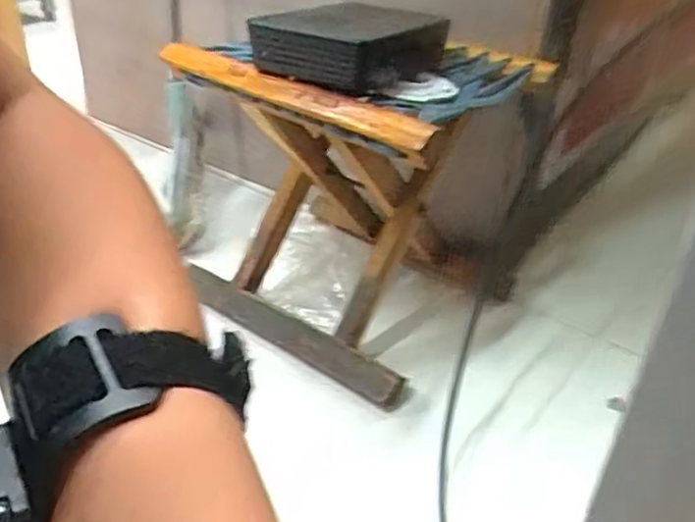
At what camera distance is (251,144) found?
84.0 centimetres

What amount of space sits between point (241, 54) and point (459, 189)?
25.8 centimetres

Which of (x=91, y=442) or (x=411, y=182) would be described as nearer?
(x=91, y=442)

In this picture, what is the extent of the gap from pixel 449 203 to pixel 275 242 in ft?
0.622

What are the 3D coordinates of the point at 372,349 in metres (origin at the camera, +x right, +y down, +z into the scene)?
(0.024, 0.085, 0.640)

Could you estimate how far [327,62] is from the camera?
1.678 ft

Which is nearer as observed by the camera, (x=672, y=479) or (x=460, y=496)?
(x=672, y=479)

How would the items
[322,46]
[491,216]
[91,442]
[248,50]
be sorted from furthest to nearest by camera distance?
1. [491,216]
2. [248,50]
3. [322,46]
4. [91,442]

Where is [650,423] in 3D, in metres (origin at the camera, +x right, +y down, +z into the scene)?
(0.096, 0.051, 0.211)

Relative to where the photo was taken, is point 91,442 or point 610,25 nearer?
point 91,442

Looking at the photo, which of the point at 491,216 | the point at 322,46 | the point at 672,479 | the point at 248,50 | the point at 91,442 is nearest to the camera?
the point at 91,442

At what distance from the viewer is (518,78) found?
568 mm

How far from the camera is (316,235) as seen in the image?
0.787 meters

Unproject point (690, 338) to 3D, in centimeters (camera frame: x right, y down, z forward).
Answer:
(9.9, 2.2, 19.4)

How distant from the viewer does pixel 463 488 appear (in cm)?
54.2

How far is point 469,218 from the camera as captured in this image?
2.387 feet

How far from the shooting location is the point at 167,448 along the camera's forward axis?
0.155m

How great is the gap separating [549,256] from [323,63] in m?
0.420

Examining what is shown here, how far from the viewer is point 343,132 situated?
49.4 cm

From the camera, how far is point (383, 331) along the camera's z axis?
66.7cm

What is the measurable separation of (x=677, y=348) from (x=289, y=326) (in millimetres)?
452

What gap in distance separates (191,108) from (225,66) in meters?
0.349

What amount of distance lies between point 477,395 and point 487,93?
0.871 ft
